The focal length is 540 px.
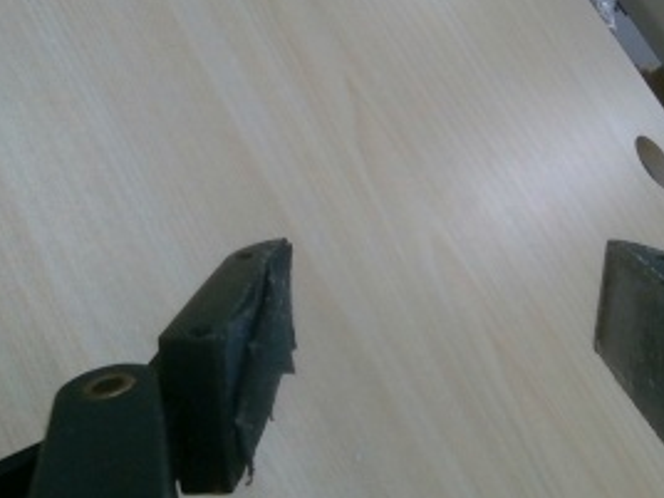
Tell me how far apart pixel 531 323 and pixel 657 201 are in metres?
0.196

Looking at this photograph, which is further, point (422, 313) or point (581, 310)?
point (581, 310)

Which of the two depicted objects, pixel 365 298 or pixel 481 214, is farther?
pixel 481 214

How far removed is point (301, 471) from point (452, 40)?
26.1 cm

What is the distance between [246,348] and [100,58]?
168 millimetres

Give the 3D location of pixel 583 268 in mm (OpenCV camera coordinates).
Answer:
(142, 11, 289)

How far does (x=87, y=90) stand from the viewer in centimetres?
19.6

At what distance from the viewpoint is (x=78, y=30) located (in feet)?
0.670

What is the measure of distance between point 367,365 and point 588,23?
0.394 metres

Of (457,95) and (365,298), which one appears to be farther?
(457,95)

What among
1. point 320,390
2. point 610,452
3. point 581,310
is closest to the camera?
point 320,390

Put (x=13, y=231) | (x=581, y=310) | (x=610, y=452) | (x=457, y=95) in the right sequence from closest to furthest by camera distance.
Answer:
(x=13, y=231) → (x=610, y=452) → (x=581, y=310) → (x=457, y=95)

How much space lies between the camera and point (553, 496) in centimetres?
21.4

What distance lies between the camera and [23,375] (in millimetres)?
153

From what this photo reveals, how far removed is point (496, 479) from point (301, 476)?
8.2 centimetres

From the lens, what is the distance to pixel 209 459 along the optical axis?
2.85 inches

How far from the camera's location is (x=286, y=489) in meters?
0.170

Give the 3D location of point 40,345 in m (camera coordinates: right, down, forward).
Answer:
(-0.079, 0.026, 0.157)

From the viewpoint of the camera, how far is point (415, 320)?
0.220 meters

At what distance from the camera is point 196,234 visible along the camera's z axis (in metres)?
0.192

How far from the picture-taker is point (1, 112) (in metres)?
0.180

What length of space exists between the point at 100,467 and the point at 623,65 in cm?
50.4

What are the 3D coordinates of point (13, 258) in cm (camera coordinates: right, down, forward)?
(-8.9, 0.3, 16.3)
